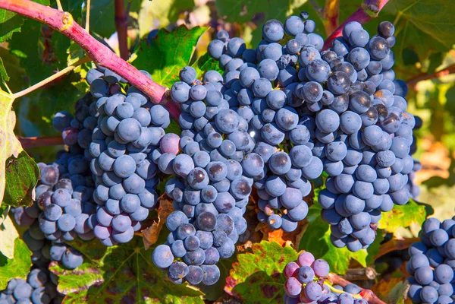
- the cluster of small grapes located at (362, 136)–the red vine stem located at (39, 141) distance: 11 inches.
- excess range of the red vine stem located at (39, 141) relative to the grape stem located at (51, 77): 5 inches.
- camera range to the grape bunch located at (205, 181): 19 inches.
- the green leaf located at (168, 53) ↔ the grape stem located at (51, 77) distance: 5 inches.
- dist the grape bunch located at (205, 181) to point (166, 52): 7 inches.
- range to the cluster of small grapes located at (362, 136): 20 inches.
